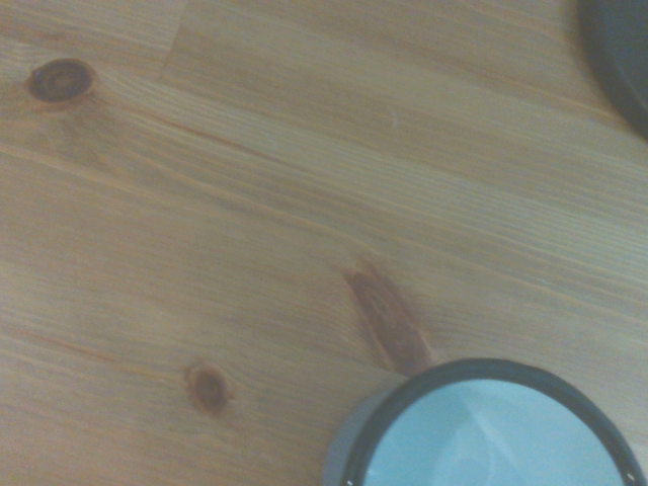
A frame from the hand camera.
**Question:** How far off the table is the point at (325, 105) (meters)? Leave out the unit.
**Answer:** 0.000

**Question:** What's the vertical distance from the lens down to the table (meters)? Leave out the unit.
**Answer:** 0.250

